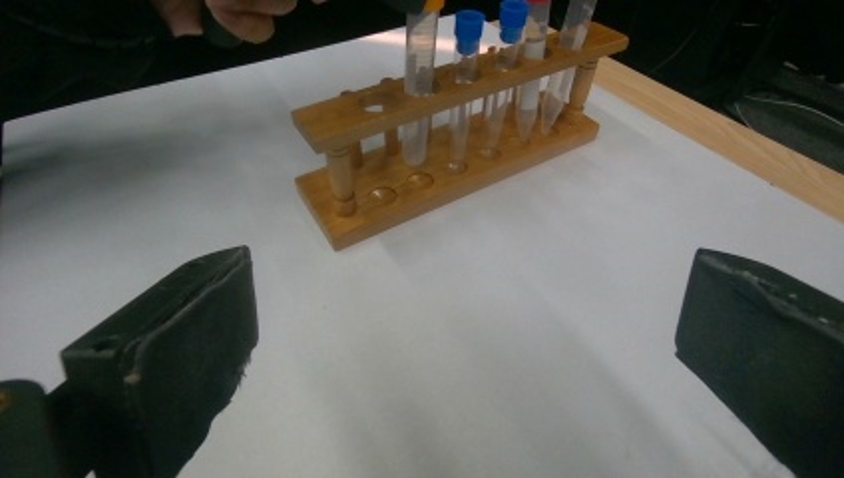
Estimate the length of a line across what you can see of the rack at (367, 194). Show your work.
Physical size ≈ 23.3 cm
Edges: (299, 187), (593, 69)
Size in the image = √((593 − 299)² + (187 − 69)²) = 317 px
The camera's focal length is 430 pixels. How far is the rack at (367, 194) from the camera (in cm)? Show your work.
Distance from the camera = focal length × physical size ÷ size in the image = 430 × 23.3 ÷ 317 = 31.6 cm
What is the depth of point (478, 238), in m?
0.291
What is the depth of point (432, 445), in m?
0.201
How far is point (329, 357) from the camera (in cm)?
23.2
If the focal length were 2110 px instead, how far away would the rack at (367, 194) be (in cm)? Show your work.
Distance from the camera = focal length × physical size ÷ size in the image = 2110 × 23.3 ÷ 317 = 155.1 cm
